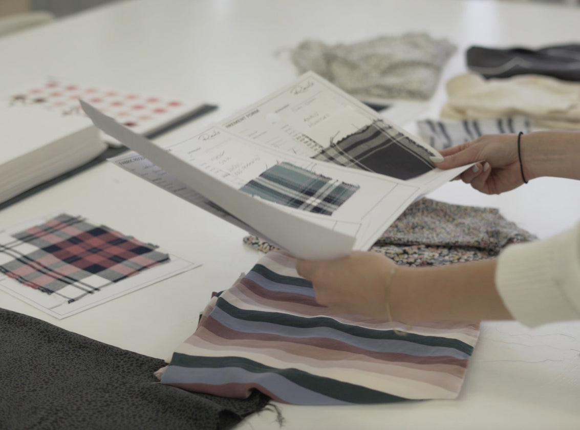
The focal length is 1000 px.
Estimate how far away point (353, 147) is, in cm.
117.3
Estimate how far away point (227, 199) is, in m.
0.927
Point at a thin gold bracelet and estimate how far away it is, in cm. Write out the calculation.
Position in the image: (388, 304)
Endpoints: (391, 269), (395, 334)
Size in pixels = √((395 - 391)² + (334 - 269)²) = 65 px
True size ≈ 6.0 cm
Distance from the camera = focal length · true size / size in pixels = 1000 · 6.0 / 65 = 92.3 cm
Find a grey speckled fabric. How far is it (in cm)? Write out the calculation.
Position in the image: (441, 235)
Endpoints: (245, 242), (533, 235)
Size in pixels = √((533 - 245)² + (242 - 235)²) = 288 px
True size ≈ 33.6 cm
Distance from the camera = focal length · true size / size in pixels = 1000 · 33.6 / 288 = 116.7 cm
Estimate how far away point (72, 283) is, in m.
1.134
